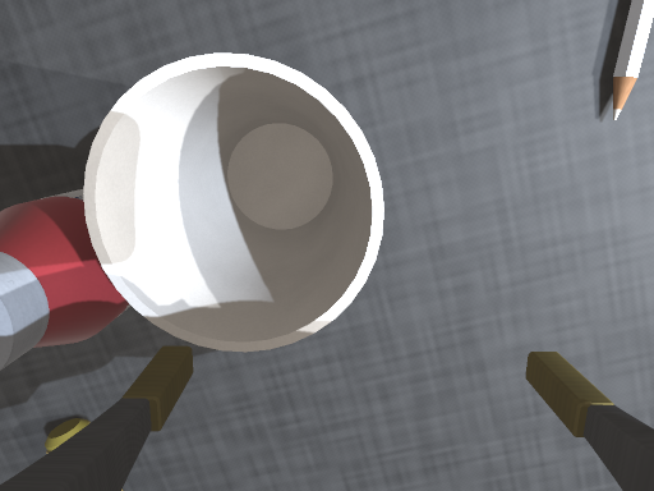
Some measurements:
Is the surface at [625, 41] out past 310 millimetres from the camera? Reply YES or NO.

NO.

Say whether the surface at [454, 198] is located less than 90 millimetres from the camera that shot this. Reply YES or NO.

NO.

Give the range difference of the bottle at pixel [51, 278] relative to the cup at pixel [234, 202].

About -90 millimetres.

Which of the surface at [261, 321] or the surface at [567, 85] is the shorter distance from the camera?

The surface at [261, 321].

